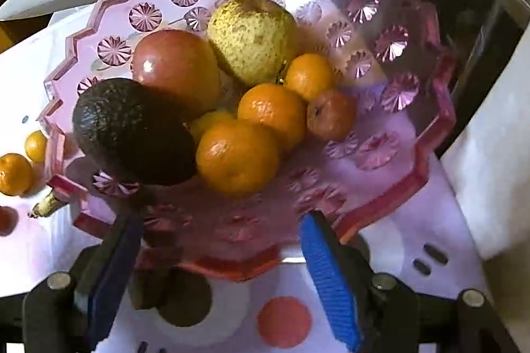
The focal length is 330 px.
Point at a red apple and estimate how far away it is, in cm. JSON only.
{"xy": [177, 68], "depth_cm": 20.2}
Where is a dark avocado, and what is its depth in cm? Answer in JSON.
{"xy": [134, 132], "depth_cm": 16.8}
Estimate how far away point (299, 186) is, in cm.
18.0
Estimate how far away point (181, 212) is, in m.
0.177
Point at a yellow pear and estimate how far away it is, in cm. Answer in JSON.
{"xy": [254, 41], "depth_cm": 20.8}
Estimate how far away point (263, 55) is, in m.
0.211
